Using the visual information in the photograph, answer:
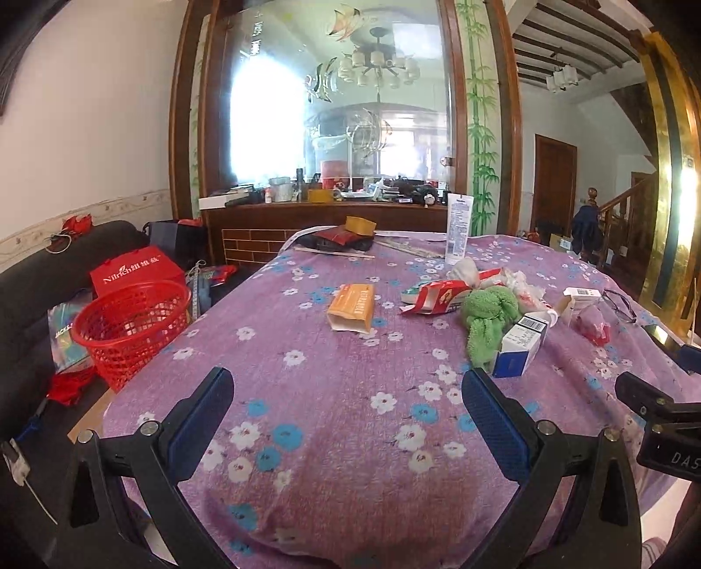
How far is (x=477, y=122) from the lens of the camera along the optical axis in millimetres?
930

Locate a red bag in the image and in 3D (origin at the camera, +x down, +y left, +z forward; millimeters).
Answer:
(136, 269), at (-82, 796, 780)

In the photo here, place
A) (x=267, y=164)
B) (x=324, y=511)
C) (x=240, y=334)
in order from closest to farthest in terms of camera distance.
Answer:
(x=324, y=511)
(x=240, y=334)
(x=267, y=164)

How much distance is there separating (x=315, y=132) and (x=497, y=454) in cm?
135.2

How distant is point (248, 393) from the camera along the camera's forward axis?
0.219 m

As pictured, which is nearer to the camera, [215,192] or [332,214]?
[332,214]

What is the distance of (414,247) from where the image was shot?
688 mm

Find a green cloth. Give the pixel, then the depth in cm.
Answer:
[489,322], 28.1 cm

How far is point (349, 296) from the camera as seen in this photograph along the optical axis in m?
0.359

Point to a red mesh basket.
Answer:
(132, 326)

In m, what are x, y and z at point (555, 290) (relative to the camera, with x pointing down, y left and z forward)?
(-0.003, -0.433, 0.442)

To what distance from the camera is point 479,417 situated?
0.088 metres

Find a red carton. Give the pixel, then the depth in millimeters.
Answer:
[438, 296], 329 millimeters

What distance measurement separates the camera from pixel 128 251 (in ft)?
3.151

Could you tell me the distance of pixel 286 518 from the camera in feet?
0.372

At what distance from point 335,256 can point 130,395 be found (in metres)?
0.500

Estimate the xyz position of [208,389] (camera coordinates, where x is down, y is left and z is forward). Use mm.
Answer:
(37, 52, 86)

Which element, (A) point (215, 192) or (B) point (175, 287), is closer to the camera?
(B) point (175, 287)

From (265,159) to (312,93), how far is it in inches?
17.02

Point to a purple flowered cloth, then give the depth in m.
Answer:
(333,394), 0.224 m

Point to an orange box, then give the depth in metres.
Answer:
(352, 307), 0.329 metres

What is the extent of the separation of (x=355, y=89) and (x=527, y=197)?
401.2 cm

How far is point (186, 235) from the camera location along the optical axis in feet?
3.576
